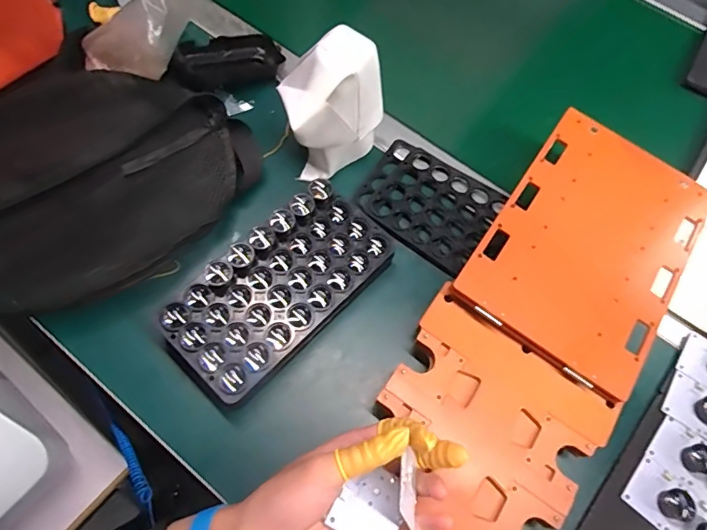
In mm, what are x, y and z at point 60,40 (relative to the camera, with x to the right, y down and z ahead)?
(-299, -228, 482)

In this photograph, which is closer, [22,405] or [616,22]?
[22,405]

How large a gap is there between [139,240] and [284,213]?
13.7cm

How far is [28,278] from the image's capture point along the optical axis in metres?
0.408

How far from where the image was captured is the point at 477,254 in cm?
40.1

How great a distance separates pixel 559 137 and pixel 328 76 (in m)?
0.227

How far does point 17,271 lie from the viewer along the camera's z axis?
1.338ft

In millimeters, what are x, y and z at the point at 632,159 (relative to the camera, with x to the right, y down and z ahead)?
(267, -101, 453)

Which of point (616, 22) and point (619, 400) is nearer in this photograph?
point (619, 400)

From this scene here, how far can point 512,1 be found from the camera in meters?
0.693

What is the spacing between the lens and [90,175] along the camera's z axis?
43.5 cm

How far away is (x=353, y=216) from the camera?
1.414 feet

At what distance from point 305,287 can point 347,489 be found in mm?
161

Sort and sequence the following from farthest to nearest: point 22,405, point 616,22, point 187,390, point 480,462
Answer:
1. point 616,22
2. point 22,405
3. point 187,390
4. point 480,462

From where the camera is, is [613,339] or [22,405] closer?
[613,339]

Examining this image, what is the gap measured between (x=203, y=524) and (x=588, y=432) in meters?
0.288

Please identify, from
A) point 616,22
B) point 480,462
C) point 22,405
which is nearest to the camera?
point 480,462

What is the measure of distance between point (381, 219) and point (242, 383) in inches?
7.93

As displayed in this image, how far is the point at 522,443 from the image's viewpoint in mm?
364

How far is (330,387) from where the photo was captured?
40.7cm

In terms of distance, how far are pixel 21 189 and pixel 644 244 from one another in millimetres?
553

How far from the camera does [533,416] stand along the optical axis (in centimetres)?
37.2

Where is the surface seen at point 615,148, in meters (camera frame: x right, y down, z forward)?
(0.251, -0.112, 0.455)
